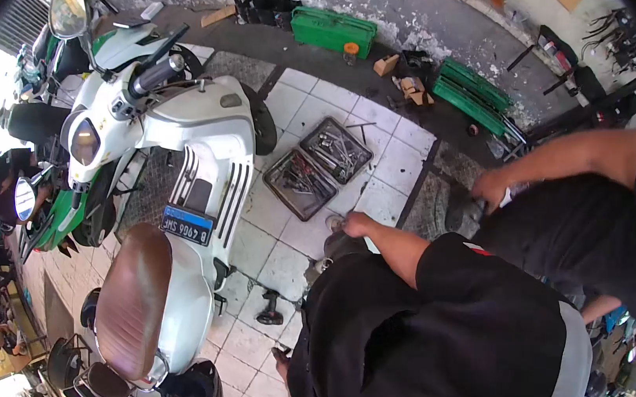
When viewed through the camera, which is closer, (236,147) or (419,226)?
(236,147)

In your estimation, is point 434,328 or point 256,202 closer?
point 434,328

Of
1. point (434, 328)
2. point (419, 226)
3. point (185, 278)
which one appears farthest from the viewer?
point (419, 226)

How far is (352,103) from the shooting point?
1.44 meters

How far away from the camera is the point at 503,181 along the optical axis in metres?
0.45

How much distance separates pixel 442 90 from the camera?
1.28 m

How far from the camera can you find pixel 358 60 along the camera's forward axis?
1.44 metres

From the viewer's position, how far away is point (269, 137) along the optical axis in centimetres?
126.7

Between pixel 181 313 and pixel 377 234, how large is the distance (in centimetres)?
82.8

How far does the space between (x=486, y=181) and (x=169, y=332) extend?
47.41 inches

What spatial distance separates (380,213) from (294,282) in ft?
2.09

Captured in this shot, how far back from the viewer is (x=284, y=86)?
1474mm

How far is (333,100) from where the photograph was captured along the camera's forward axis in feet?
4.74

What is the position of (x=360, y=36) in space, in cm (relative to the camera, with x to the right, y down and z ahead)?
(27.0, -105.7, 129.0)

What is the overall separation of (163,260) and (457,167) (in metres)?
1.65

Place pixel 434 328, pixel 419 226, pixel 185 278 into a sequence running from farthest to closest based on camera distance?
pixel 419 226 > pixel 185 278 > pixel 434 328

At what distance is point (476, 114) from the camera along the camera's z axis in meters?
1.19

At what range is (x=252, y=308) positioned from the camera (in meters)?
1.31

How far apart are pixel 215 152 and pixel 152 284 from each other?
55.3 cm

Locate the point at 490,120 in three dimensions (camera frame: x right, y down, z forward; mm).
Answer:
(1083, -512, 1179)

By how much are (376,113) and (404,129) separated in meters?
0.20

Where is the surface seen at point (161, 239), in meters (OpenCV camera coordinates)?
(-0.514, 0.128, 0.660)

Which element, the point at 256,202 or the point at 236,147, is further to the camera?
the point at 256,202
